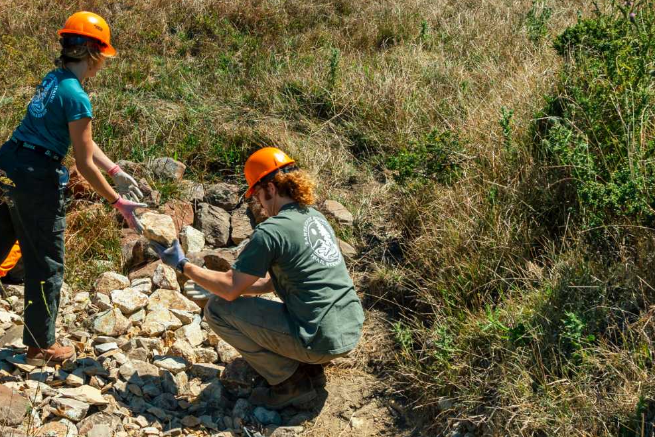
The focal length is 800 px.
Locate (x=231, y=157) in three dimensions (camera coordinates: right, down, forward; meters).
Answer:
(-0.75, -0.47, 6.20)

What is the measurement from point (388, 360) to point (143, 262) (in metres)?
1.74

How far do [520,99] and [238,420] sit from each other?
280 cm

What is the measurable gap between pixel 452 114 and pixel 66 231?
282 cm

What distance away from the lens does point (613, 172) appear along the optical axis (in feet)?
13.8

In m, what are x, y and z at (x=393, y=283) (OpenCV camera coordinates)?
(0.38, 0.38, 4.88)

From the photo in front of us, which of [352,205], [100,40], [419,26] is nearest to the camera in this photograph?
[100,40]

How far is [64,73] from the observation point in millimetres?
3723

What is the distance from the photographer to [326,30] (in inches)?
309

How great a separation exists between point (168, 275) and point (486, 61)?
3.19 m

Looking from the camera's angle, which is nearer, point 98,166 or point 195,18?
point 98,166

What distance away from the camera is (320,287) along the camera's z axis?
3.94 metres

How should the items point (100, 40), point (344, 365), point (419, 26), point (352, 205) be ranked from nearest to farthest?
1. point (100, 40)
2. point (344, 365)
3. point (352, 205)
4. point (419, 26)

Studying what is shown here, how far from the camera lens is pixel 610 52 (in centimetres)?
473

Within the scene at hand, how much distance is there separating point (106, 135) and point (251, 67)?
5.31 feet

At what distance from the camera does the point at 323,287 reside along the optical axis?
3.96 m

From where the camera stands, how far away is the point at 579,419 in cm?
342

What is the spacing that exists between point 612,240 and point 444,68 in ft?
9.41

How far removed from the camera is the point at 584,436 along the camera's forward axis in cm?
335

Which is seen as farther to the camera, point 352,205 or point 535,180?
point 352,205

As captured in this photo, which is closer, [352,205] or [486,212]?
[486,212]

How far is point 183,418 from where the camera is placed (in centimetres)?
403

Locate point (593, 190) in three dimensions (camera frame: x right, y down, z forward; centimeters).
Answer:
(129, -15, 407)
